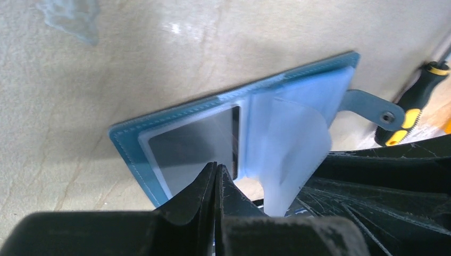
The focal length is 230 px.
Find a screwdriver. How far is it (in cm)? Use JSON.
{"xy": [414, 100], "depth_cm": 21.9}
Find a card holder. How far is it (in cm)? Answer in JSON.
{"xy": [186, 136], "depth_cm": 13.2}
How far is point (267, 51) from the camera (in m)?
0.12
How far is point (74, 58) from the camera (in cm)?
8.2
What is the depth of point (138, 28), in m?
0.08
